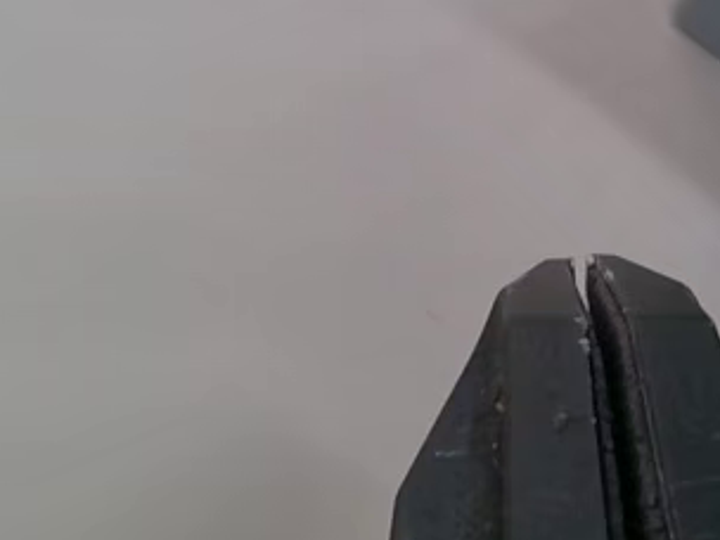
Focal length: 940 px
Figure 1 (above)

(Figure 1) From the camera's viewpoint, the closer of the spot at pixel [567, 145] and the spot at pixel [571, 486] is the spot at pixel [571, 486].
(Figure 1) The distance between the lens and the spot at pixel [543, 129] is 0.169 meters.
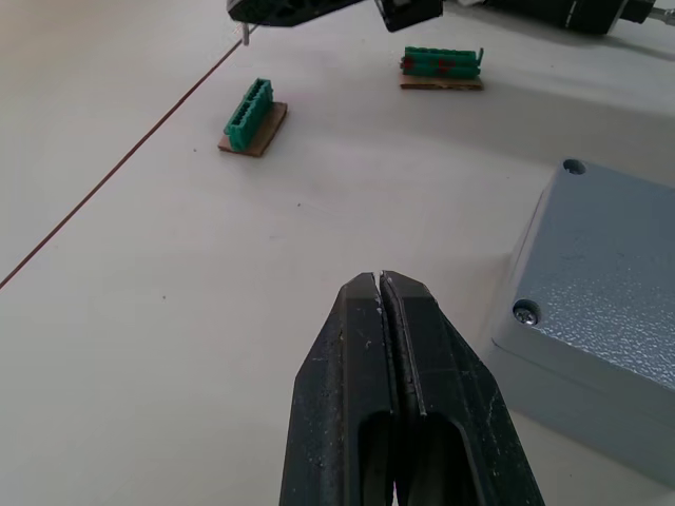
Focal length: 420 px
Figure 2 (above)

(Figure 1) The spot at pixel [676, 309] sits 0.074 meters from the camera.
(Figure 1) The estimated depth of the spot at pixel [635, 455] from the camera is 0.064 meters.
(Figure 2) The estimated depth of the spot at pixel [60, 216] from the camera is 0.204 meters.
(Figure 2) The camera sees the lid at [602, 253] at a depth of 0.122 meters.
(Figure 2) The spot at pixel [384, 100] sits 0.255 meters from the camera.
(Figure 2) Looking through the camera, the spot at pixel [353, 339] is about 0.069 meters away.
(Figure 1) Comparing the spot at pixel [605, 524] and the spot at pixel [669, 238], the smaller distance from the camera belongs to the spot at pixel [605, 524].
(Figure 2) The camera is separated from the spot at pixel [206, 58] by 0.285 meters.
